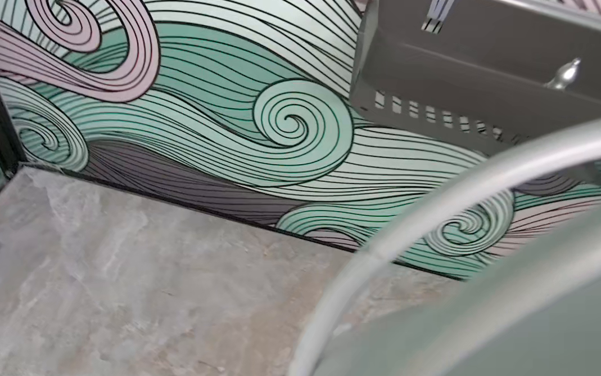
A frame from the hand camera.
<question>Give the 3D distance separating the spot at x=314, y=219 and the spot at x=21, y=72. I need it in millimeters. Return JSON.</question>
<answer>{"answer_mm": 470}</answer>
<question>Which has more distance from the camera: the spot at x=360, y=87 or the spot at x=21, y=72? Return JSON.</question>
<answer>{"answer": "spot at x=21, y=72"}</answer>
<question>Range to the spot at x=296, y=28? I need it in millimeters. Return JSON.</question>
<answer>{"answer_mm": 425}</answer>
